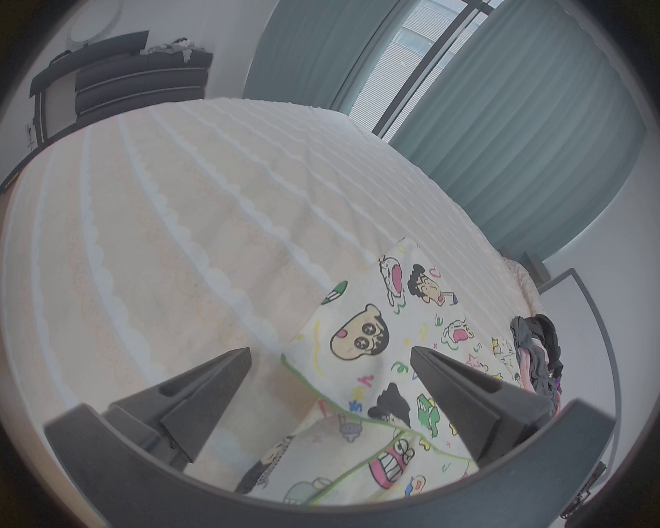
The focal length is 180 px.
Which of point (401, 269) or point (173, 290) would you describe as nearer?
point (173, 290)

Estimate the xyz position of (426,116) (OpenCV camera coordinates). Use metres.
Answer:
(0.682, -1.033, 0.923)

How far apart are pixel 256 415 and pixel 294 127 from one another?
0.553 metres

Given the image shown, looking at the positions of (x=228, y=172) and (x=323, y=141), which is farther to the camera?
(x=323, y=141)

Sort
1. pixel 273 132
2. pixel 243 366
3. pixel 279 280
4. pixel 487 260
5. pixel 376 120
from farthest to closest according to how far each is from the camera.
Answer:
pixel 376 120, pixel 487 260, pixel 273 132, pixel 279 280, pixel 243 366

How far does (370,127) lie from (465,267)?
1.401m

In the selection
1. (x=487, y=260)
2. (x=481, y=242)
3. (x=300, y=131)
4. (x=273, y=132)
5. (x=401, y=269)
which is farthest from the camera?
(x=481, y=242)

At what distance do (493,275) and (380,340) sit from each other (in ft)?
2.354

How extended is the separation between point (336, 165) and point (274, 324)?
33.9 centimetres

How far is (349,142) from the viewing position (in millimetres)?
526

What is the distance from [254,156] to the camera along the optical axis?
0.240m

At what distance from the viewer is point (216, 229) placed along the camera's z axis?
5.85 inches

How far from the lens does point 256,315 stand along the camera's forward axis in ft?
0.415

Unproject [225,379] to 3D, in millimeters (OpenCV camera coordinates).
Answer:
(-48, 53, 67)

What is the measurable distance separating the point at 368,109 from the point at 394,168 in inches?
41.02

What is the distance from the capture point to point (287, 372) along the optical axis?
0.113 m

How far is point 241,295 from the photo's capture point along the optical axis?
12.9cm

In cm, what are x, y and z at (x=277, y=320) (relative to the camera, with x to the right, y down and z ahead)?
(-4.0, 4.3, 13.3)

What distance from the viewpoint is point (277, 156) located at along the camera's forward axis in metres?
0.270

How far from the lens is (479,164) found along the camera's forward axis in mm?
925

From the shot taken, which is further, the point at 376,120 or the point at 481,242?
the point at 376,120

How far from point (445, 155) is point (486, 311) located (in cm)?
121.7

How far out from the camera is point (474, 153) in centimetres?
90.2
